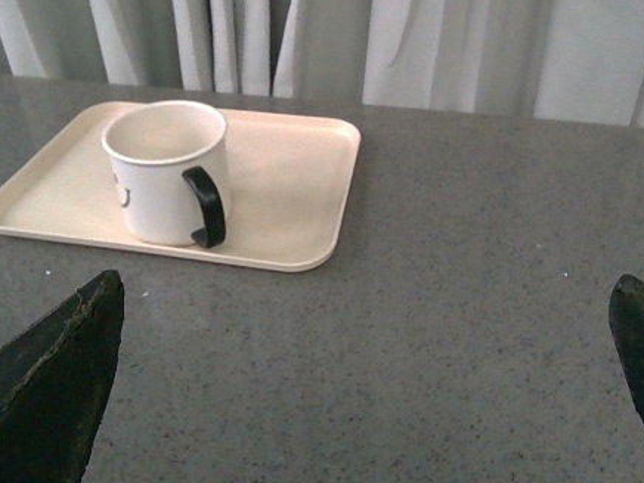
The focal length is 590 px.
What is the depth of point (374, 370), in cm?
37.1
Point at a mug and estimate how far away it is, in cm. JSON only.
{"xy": [166, 180], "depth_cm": 42.7}
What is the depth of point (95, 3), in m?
0.68
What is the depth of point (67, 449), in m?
0.08
